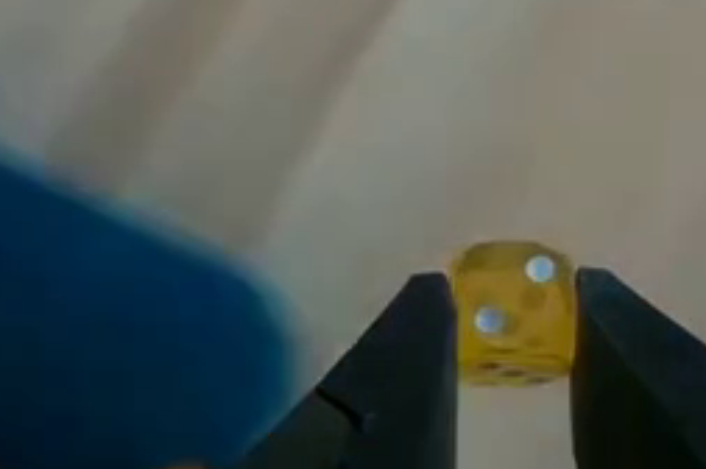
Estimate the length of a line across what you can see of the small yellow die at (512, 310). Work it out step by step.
Actual size ≈ 1.6 cm
Edges: (508, 240), (518, 385)
Size in the image = sqrt((518 - 508)^2 + (385 - 240)^2) = 145 px
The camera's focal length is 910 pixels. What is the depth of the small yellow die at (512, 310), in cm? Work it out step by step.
Depth = focal length * actual size / size in the image = 910 * 1.6 / 145 = 10.0 cm
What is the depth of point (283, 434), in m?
0.067
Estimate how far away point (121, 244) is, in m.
0.183
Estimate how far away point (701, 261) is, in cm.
23.7
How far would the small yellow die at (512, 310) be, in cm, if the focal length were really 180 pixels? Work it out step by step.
Depth = focal length * actual size / size in the image = 180 * 1.6 / 145 = 2.0 cm
